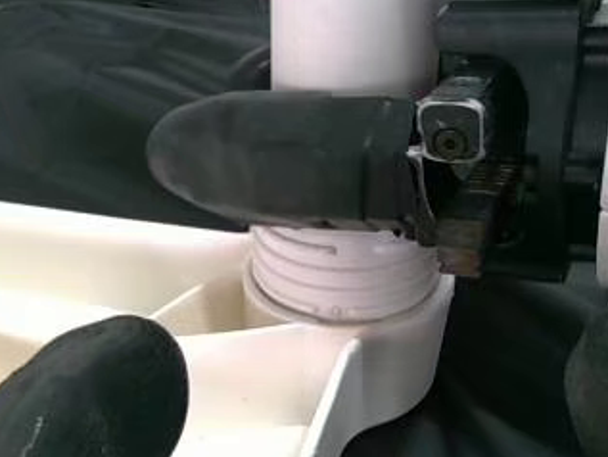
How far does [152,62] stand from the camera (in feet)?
1.26

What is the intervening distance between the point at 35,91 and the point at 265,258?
0.21m

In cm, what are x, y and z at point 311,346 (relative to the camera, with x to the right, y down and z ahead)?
(0.2, 2.8, 18.5)

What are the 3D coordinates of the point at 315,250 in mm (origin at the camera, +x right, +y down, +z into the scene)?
(3, 5, 177)

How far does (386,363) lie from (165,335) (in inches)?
3.95

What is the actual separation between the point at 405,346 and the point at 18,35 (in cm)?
30.7

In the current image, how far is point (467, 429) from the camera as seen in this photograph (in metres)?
0.21

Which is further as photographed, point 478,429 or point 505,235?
point 478,429

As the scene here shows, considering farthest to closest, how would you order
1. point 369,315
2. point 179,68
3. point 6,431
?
point 179,68, point 369,315, point 6,431

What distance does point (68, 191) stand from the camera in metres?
0.28

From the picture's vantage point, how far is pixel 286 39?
175mm

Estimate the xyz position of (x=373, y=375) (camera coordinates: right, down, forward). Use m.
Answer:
(0.017, 0.036, 0.191)

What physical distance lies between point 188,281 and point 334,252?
0.05 meters

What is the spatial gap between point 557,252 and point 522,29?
0.134 feet

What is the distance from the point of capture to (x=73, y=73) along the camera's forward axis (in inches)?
14.59

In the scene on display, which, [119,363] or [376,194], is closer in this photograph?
[119,363]

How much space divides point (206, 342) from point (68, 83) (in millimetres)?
215

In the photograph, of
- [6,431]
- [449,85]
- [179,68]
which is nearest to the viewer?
[6,431]

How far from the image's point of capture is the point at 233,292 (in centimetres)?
21.2

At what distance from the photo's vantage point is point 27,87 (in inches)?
14.00

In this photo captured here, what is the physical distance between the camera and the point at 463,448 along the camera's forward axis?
206mm

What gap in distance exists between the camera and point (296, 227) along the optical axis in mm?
171

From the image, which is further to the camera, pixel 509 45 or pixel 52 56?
pixel 52 56
